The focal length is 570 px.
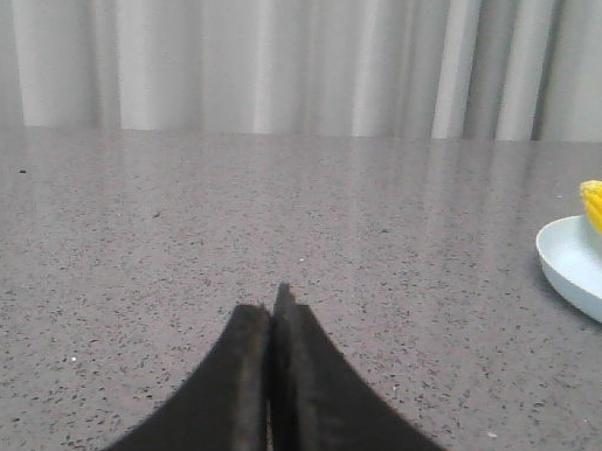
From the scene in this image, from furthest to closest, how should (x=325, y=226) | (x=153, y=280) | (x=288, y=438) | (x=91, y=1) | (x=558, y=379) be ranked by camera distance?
1. (x=91, y=1)
2. (x=325, y=226)
3. (x=153, y=280)
4. (x=558, y=379)
5. (x=288, y=438)

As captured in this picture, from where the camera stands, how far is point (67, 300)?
0.325 meters

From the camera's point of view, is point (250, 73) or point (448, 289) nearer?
point (448, 289)

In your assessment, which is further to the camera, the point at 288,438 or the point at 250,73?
the point at 250,73

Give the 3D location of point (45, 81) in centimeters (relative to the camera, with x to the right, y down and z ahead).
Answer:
(-33.2, -18.7, 73.0)

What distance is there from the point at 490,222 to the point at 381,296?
0.172 meters

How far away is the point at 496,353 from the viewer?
0.978ft

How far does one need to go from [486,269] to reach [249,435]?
0.345m

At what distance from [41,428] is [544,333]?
252 mm

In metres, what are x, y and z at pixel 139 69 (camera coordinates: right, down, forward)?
(-0.207, -0.200, 0.724)

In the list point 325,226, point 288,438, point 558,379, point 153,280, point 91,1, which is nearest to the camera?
point 288,438

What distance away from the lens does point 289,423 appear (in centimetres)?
8.8

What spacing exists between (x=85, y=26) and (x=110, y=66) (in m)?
0.056

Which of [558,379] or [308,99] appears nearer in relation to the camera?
[558,379]

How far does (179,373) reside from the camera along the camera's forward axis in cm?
26.8

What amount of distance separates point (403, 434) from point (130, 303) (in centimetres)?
27.6

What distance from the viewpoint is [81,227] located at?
42.8 cm

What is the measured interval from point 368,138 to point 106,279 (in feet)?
1.570

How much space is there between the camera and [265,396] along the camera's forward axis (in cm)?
9.1

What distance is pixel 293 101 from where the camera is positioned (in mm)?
764

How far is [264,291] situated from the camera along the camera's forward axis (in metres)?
0.347

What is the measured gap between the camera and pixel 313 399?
0.268 feet

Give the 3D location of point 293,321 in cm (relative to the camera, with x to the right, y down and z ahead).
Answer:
(-0.1, 1.8, 11.0)
